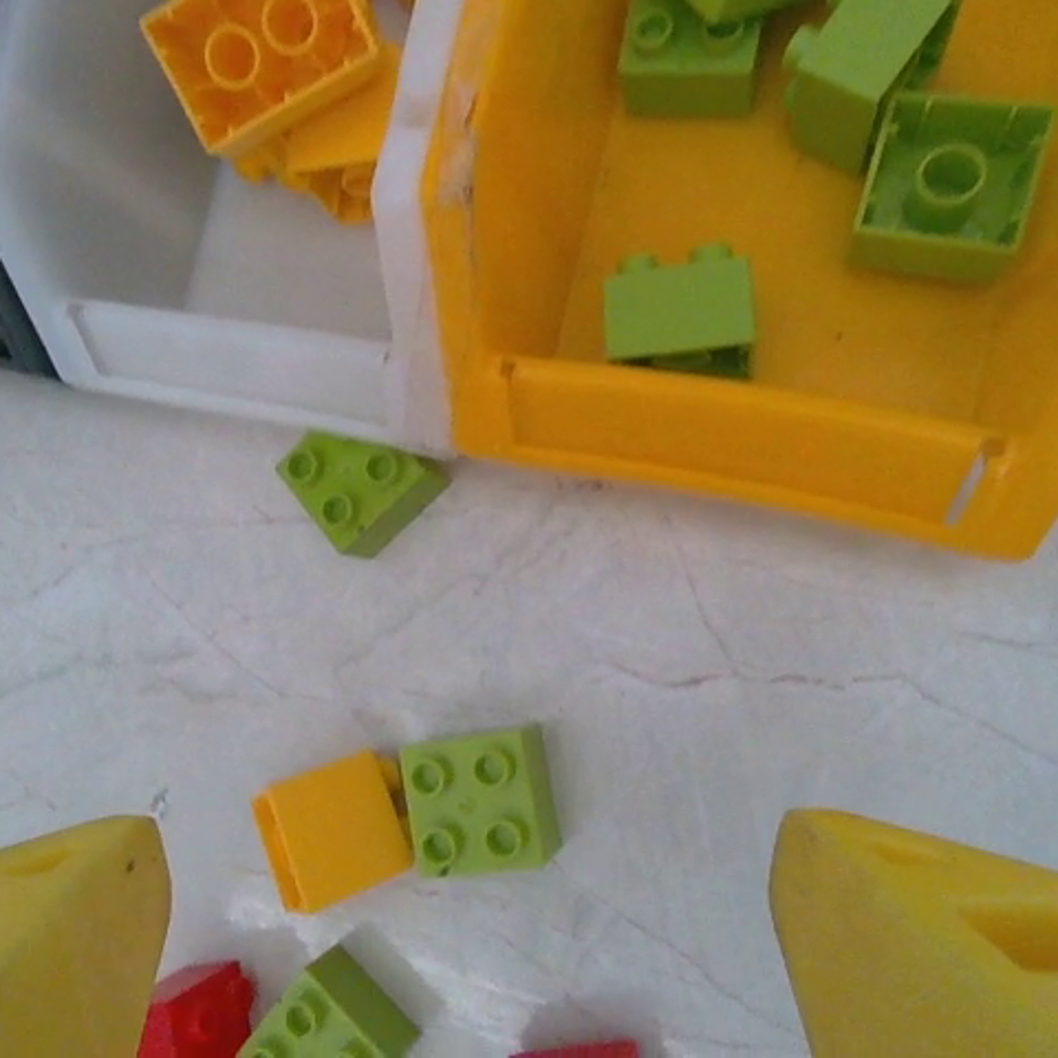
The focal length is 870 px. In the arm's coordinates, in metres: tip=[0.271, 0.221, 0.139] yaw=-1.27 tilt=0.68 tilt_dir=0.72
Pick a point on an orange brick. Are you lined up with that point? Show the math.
Orange brick: pixel (333, 827)
Where the gripper would land if lowered straight down: (627, 752)
Gap right in the picture ~ -0.070 m
Gap up in the picture ~ -0.018 m
Picture right, in the arm's axes = (cos(yaw), sin(yaw)) = (cos(-1.27), sin(-1.27)) = (0.296, -0.955)
Picture up, in the arm's axes = (-sin(yaw), cos(yaw)) = (0.955, 0.296)
Move = gap right * picture right + gap up * picture up = -0.070 * (0.296, -0.955) + (-0.018) * (0.955, 0.296) = (-0.038, 0.062) m
Goal = tip + move = (0.271, 0.221) + (-0.038, 0.062) = (0.233, 0.283) m
Distance to move = sqrt((-0.038)**2 + 0.062**2) = 0.073 m
Lined up (within 0.02 m)? 0.073 >= 0.02, so no
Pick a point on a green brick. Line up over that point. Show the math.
Green brick: pixel (479, 796)
Where the gripper would land if lowered straight down: (627, 752)
Gap right in the picture ~ -0.032 m
Gap up in the picture ~ -0.010 m
Picture right, in the arm's axes = (cos(yaw), sin(yaw)) = (cos(-1.27), sin(-1.27)) = (0.296, -0.955)
Picture up, in the arm's axes = (-sin(yaw), cos(yaw)) = (0.955, 0.296)
Move = gap right * picture right + gap up * picture up = -0.032 * (0.296, -0.955) + (-0.010) * (0.955, 0.296) = (-0.019, 0.028) m
Goal = tip + move = (0.271, 0.221) + (-0.019, 0.028) = (0.252, 0.249) m
Distance to move = sqrt((-0.019)**2 + 0.028**2) = 0.034 m
Lined up before moving (within 0.02 m)? 0.034 >= 0.02, so no
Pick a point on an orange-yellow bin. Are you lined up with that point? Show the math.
Orange-yellow bin: pixel (728, 430)
Where the gripper would land if lowered straight down: (627, 752)
Gap right in the picture ~ 0.028 m
Gap up in the picture ~ 0.067 m
Picture right, in the arm's axes = (cos(yaw), sin(yaw)) = (cos(-1.27), sin(-1.27)) = (0.296, -0.955)
Picture up, in the arm's axes = (-sin(yaw), cos(yaw)) = (0.955, 0.296)
Move = gap right * picture right + gap up * picture up = 0.028 * (0.296, -0.955) + 0.067 * (0.955, 0.296) = (0.072, -0.007) m
Goal = tip + move = (0.271, 0.221) + (0.072, -0.007) = (0.343, 0.214) m
Distance to move = sqrt(0.072**2 + (-0.007)**2) = 0.072 m
Lined up (within 0.02 m)? 0.072 >= 0.02, so no
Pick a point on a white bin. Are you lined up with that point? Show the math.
White bin: pixel (157, 289)
Where the gripper would land if lowered straight down: (627, 752)
Gap right in the picture ~ -0.130 m
Gap up in the picture ~ 0.132 m
Picture right, in the arm's axes = (cos(yaw), sin(yaw)) = (cos(-1.27), sin(-1.27)) = (0.296, -0.955)
Picture up, in the arm's axes = (-sin(yaw), cos(yaw)) = (0.955, 0.296)
Move = gap right * picture right + gap up * picture up = -0.130 * (0.296, -0.955) + 0.132 * (0.955, 0.296) = (0.088, 0.163) m
Goal = tip + move = (0.271, 0.221) + (0.088, 0.163) = (0.359, 0.384) m
Distance to move = sqrt(0.088**2 + 0.163**2) = 0.185 m
Lined up (within 0.02 m)? 0.185 >= 0.02, so no
